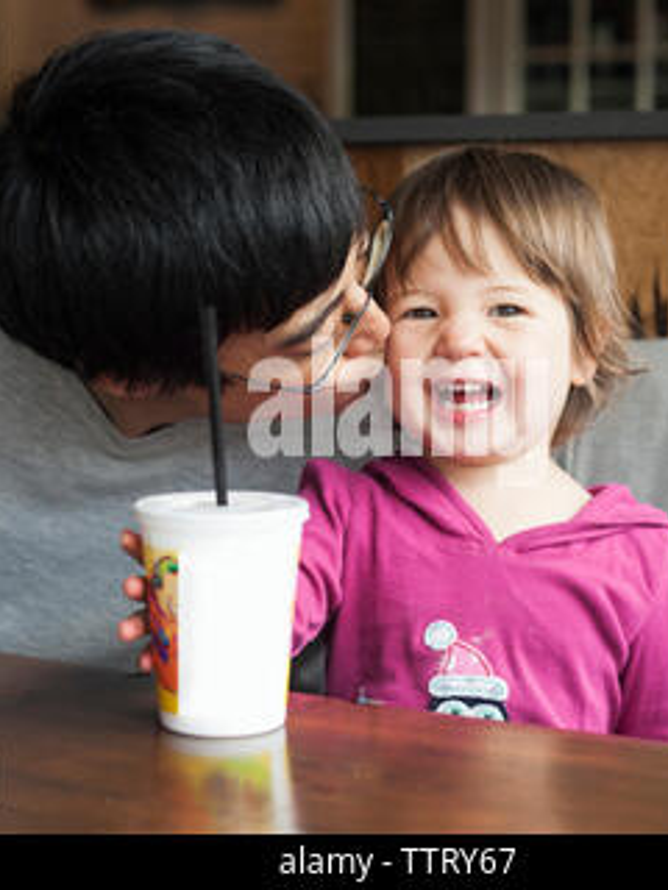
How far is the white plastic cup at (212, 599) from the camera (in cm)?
80.9
